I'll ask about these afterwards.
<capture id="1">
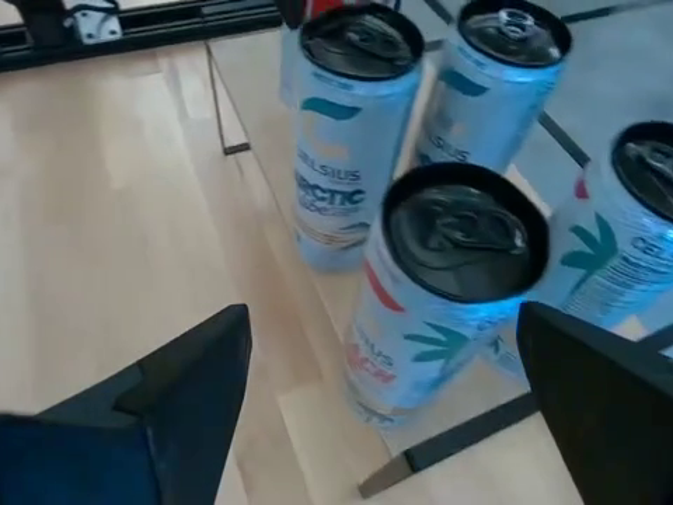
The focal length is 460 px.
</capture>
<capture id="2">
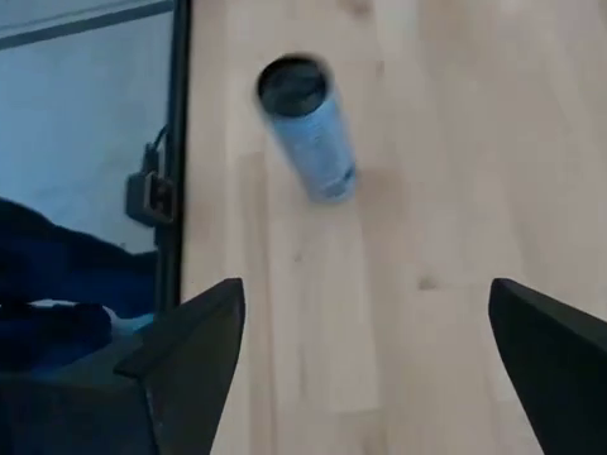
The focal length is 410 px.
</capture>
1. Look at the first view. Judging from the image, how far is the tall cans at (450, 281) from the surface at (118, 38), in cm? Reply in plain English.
Looks like 67.2 centimeters.
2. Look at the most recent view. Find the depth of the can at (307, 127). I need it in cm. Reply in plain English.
Its depth is about 28.5 centimeters.
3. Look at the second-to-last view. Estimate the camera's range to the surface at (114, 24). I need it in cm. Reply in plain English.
Somewhere near 62.6 centimeters.
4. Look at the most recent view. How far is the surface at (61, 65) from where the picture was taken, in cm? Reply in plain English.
166.4 centimeters from the camera.
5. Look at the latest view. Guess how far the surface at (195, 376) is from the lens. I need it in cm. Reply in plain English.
About 7.5 centimeters.
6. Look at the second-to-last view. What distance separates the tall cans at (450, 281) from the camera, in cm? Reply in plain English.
Around 13.6 centimeters.
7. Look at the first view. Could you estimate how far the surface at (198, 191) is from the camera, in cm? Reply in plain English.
Approximately 52.1 centimeters.
